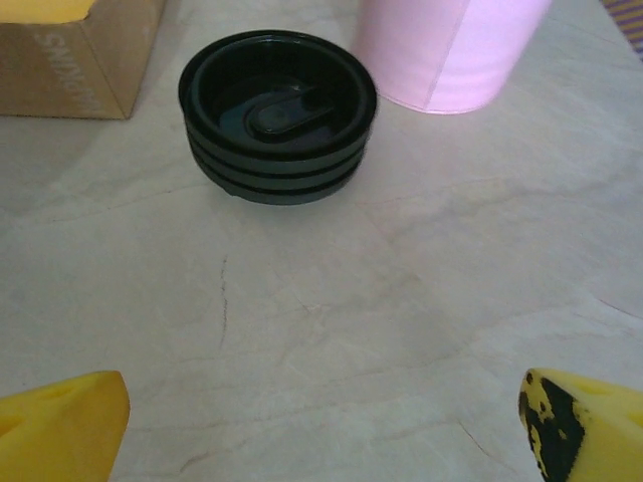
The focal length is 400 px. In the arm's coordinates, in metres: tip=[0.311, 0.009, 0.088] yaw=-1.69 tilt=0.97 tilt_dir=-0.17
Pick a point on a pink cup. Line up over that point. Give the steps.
Pink cup: pixel (436, 55)
Going straight down, the gripper lands at: (308, 420)
Offset right in the picture ≈ 0.065 m
Offset up in the picture ≈ 0.174 m
Picture right, in the arm's axes = (cos(yaw), sin(yaw)) = (cos(-1.69), sin(-1.69)) = (-0.119, -0.993)
Picture up, in the arm's axes = (-sin(yaw), cos(yaw)) = (0.993, -0.119)
Move = offset right × picture right + offset up × picture up = 0.065 × (-0.119, -0.993) + 0.174 × (0.993, -0.119) = (0.165, -0.085) m
Goal = tip + move = (0.311, 0.009) + (0.165, -0.085) = (0.476, -0.076) m
Length of the move = √(0.165² + (-0.085)²) = 0.186 m
Lined up before the move (within 0.02 m)? 0.186 ≥ 0.02, so no
